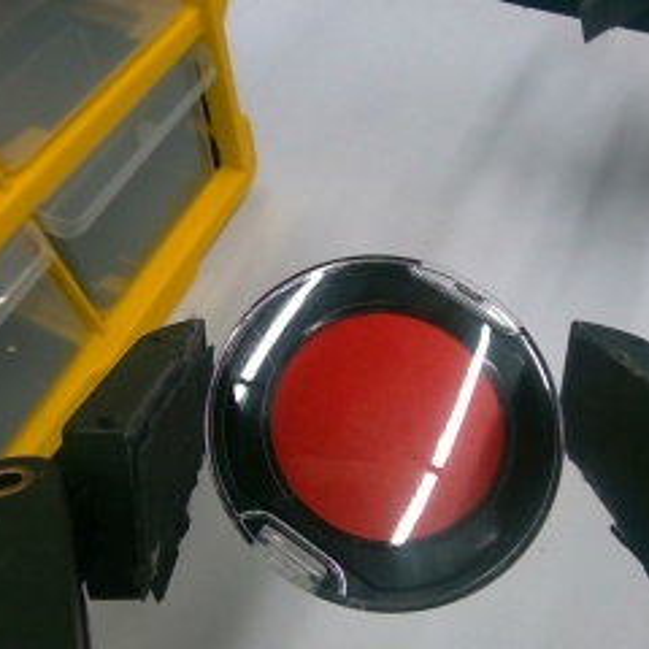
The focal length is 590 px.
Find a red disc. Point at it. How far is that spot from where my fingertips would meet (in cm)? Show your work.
Where the fingertips would meet: at (385, 363), depth ≈ 11.4 cm
Red disc: at (385, 406), depth ≈ 8.5 cm
Ahead = object depth - fingertip depth = 8.5 - 11.4 = -2.9 cm
Right of the fingertips ≈ -0.2 cm
Down from the fingertips ≈ 0.4 cm
Total distance = sqrt(ahead^2 + right^2 + down^2) = sqrt((-2.9)^2 + (-0.2)^2 + 0.4^2) = 2.9 cm
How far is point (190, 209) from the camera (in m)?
0.324
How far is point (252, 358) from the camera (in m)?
0.087
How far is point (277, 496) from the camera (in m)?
0.079
